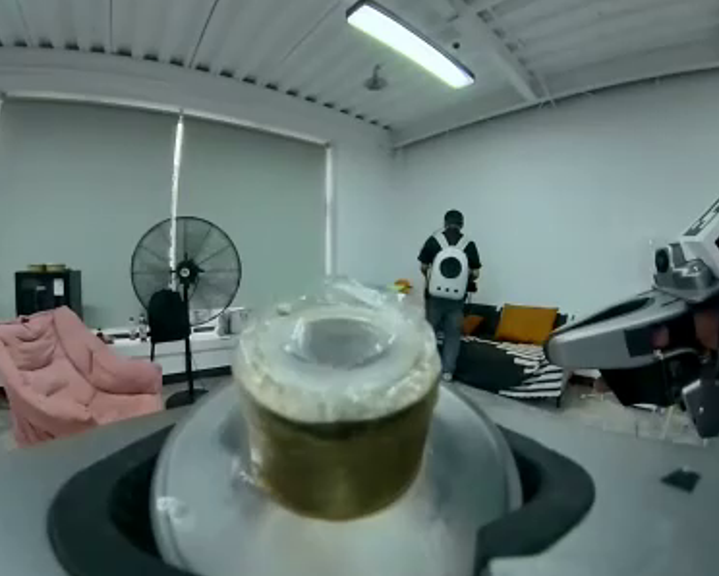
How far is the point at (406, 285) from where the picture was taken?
3.92 m
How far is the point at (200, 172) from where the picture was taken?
2.58 m
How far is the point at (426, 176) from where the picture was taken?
3.82 m
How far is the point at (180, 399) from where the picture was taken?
2.08 m
